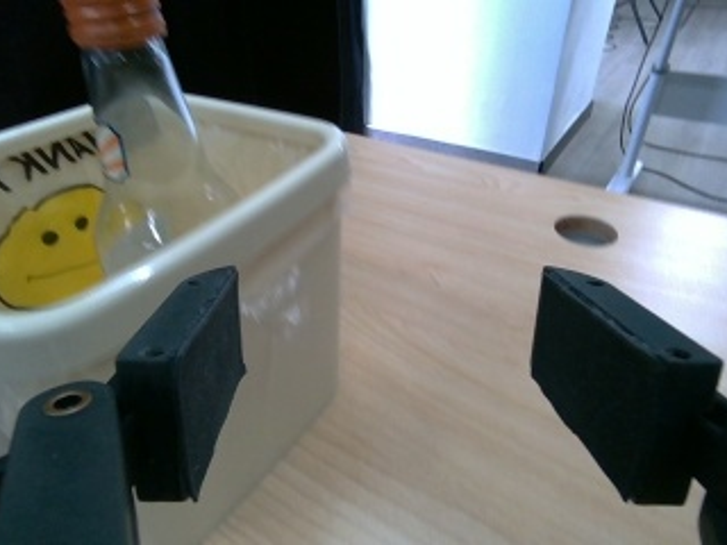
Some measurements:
Measured from the camera, the bottle at (130,126) is 15.7 cm away.
The estimated depth of point (507,69) from the camera is 168.0 cm.
Of point (514,180) and point (42,237), the one in front from the camera's view is point (42,237).
Given point (471,80) and point (385,284), the farther one from the lens is point (471,80).
Point (394,128) is farther from the camera than point (182,62) by 50.3 cm.
The 3D distance between point (385,284) and the bottle at (130,126) comes to 23.7 cm.
